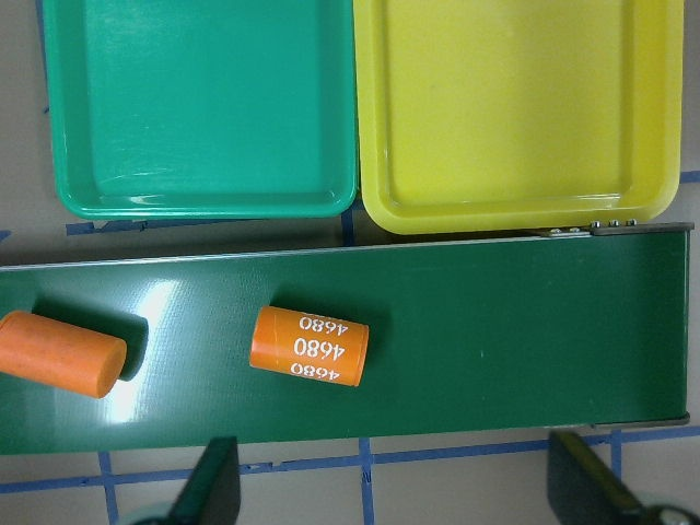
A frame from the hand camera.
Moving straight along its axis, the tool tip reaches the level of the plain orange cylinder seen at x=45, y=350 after 21.2 cm.
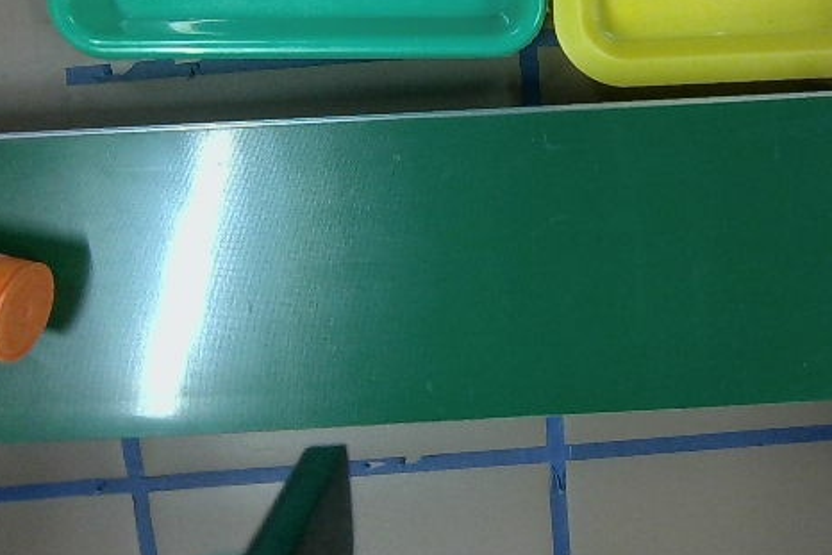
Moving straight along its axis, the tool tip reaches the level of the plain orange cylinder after 20.7 cm.
